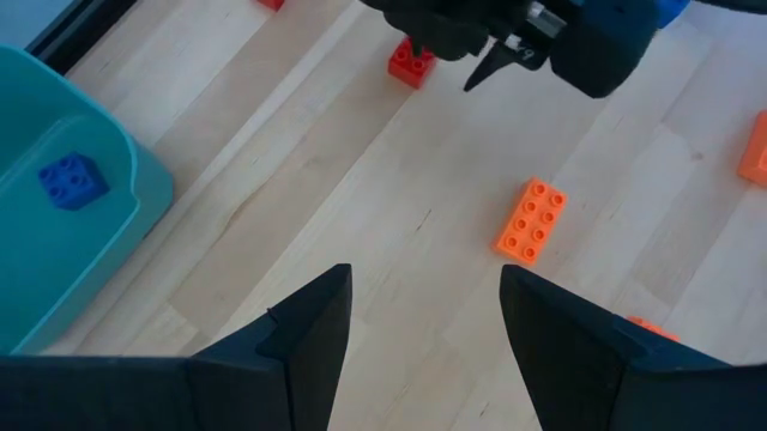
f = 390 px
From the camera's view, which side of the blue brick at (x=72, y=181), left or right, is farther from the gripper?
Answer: left
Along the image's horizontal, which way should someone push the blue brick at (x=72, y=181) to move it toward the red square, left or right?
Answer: right
